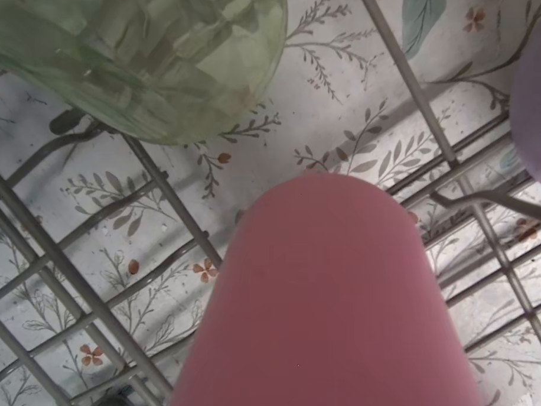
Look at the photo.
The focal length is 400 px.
> What's the depth of the point at <457, 59> in this frame? Use centimeters.
18.3 cm
> Can you tell how far the point at <479, 354> is from the camera? Use centimeters.
20.9 cm
> Camera-to-point at <179, 314> range? Use centimeters.
22.8 cm
> So how far is the point at <288, 42> from the point at <104, 167>? Use centimeters.
11.0 cm
> What's the range from the camera to the point at <104, 167>? Use centimeters.
21.7 cm
> How far does the point at <179, 314> sit from the point at <100, 29>? Use centimeters.
16.3 cm
